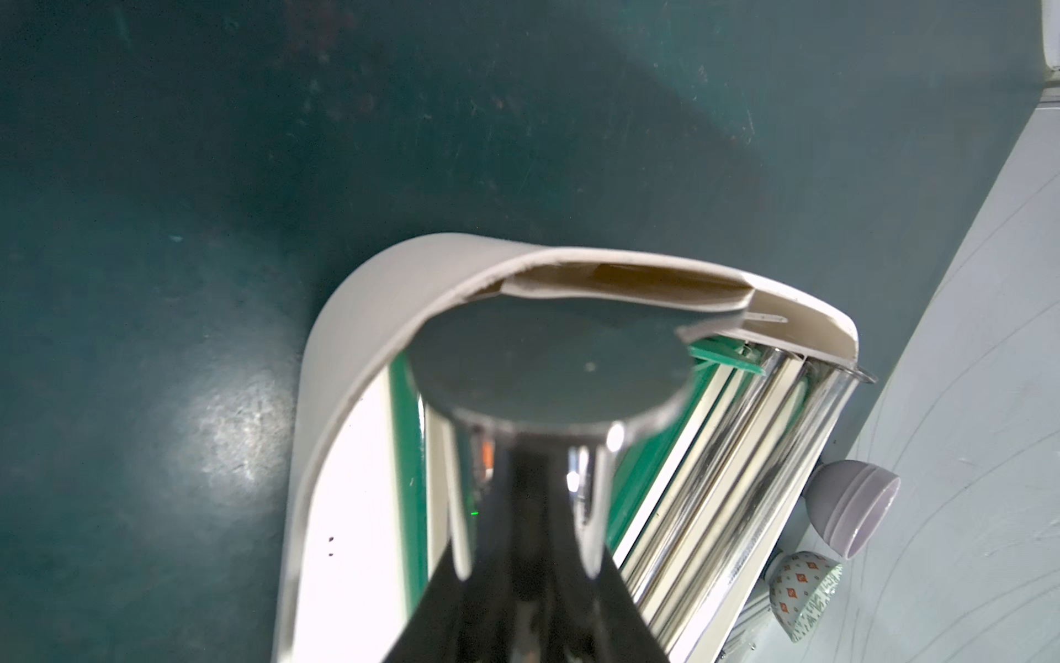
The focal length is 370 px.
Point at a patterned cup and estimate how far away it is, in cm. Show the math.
Pixel: (804, 583)
Opposite edges: (779, 620), (816, 553)
Size in pixels = √((816 - 779)² + (620 - 553)²) = 77 px
Actual size ≈ 9.6 cm
Depth = focal length · actual size / size in pixels = 370 · 9.6 / 77 = 46.1 cm
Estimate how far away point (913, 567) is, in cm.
51.8
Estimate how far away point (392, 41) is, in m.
0.109
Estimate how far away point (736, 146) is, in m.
0.196
